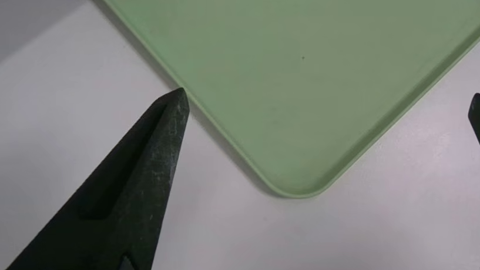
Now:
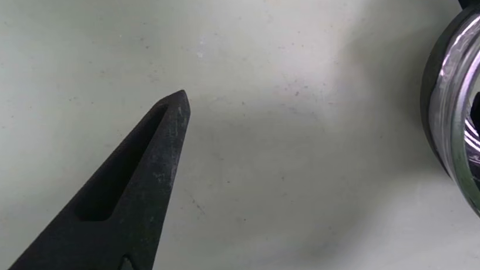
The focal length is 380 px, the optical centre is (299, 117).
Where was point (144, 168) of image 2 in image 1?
on the gripper
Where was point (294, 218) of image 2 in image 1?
out of view
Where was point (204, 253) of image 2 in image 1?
out of view
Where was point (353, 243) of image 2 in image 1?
out of view
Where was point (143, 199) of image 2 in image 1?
on the gripper
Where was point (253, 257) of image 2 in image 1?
out of view
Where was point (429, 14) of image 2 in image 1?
out of view
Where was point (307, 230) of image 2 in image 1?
out of view
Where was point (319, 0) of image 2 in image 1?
out of view
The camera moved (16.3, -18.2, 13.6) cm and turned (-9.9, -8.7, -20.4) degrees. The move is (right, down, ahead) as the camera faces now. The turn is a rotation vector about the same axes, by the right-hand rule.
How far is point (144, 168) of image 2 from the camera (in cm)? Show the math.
In image 1: it moves with the camera, so can't triangulate
Estimated depth ~ 8.6 cm
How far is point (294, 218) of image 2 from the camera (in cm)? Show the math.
In image 1: out of view, so can't triangulate
Estimated depth ~ 14.7 cm
